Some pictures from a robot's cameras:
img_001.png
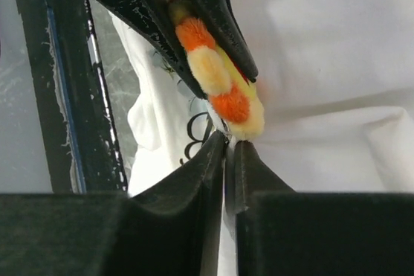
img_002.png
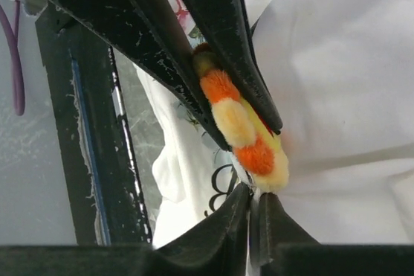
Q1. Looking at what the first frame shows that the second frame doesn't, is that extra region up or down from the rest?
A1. down

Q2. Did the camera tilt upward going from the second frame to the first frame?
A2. no

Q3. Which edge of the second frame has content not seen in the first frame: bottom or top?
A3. top

